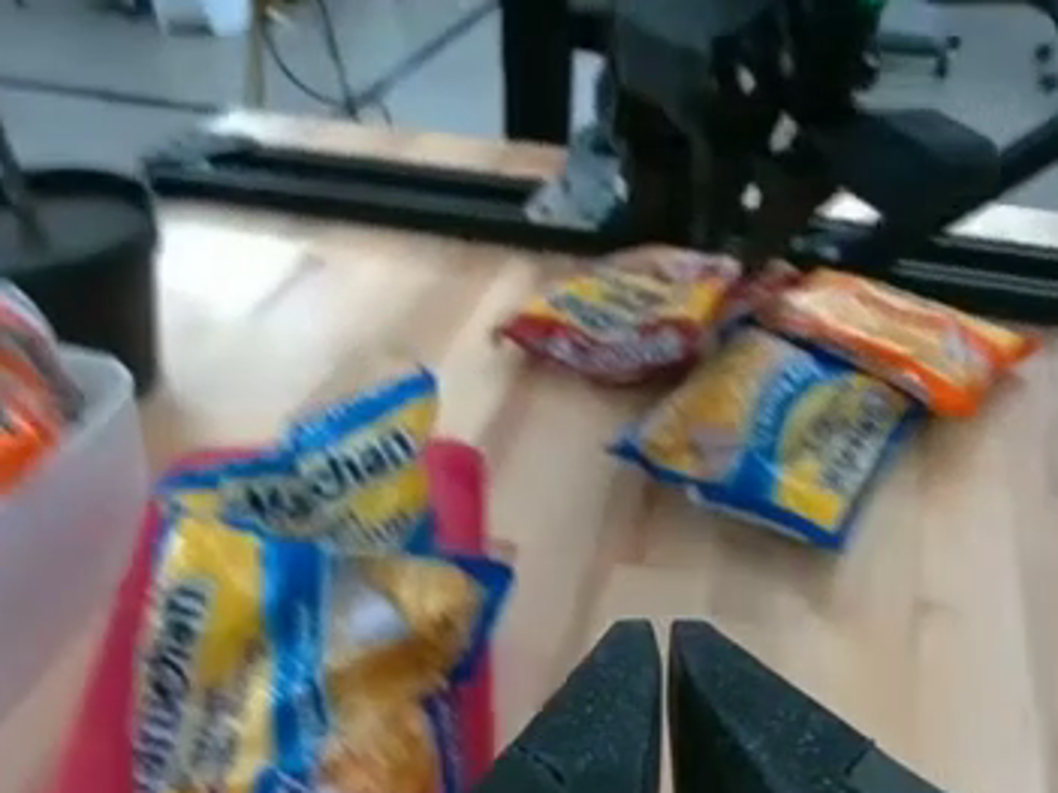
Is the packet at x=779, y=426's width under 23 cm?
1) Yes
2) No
1
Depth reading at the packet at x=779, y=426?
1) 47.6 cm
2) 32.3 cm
1
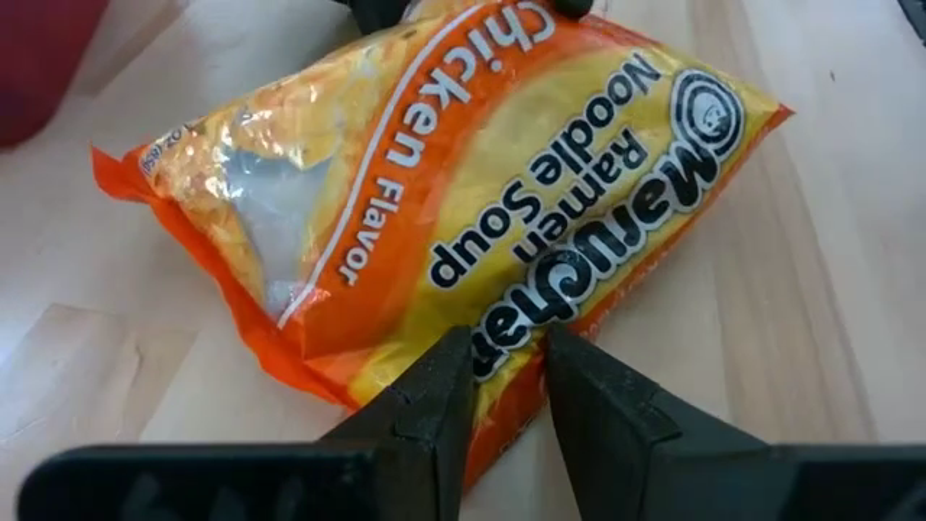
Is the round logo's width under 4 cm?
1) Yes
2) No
1
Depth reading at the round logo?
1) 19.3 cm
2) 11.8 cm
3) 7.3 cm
2
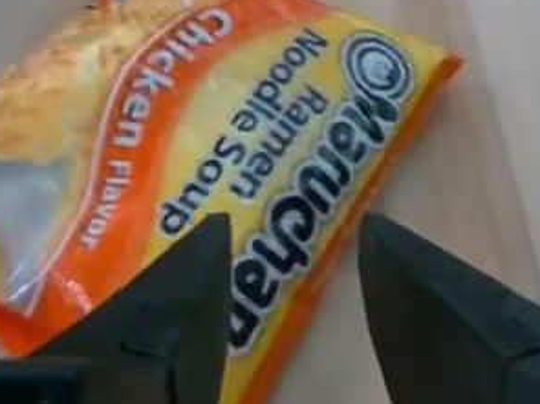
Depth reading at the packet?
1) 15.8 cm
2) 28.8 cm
1
